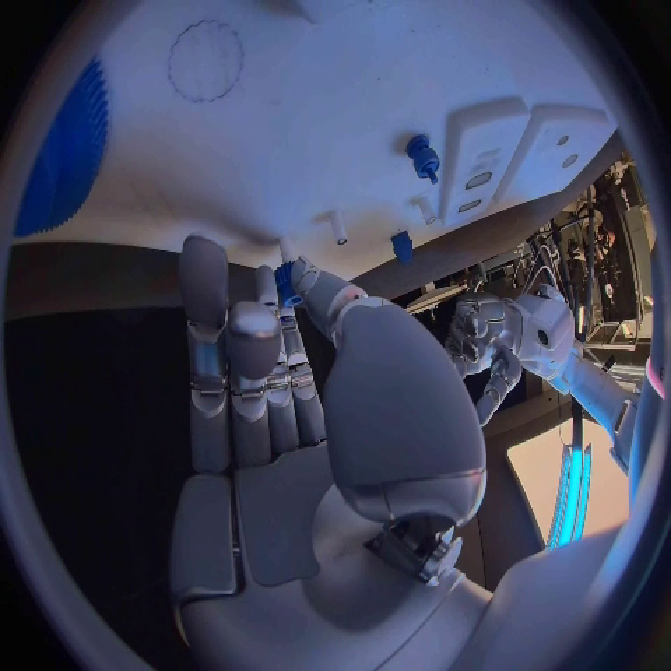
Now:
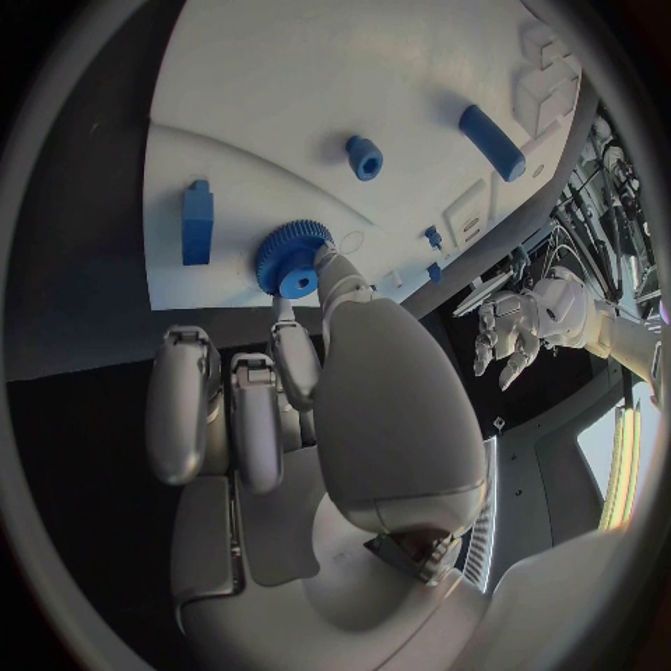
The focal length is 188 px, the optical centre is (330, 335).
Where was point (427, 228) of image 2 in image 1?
[415, 139]
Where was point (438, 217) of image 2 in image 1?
[440, 126]
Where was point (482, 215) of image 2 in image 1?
[496, 180]
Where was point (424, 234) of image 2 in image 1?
[406, 151]
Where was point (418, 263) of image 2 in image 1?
[381, 220]
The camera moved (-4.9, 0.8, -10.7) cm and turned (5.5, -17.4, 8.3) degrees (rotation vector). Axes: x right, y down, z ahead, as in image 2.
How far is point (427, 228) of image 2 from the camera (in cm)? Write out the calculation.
Match in image 1: (415, 139)
Lens distortion: too large to triangulate
Depth by eye ≈ 17.3 cm
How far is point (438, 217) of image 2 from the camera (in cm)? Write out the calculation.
Match in image 1: (440, 126)
Lens distortion: too large to triangulate
Depth by eye ≈ 16.2 cm
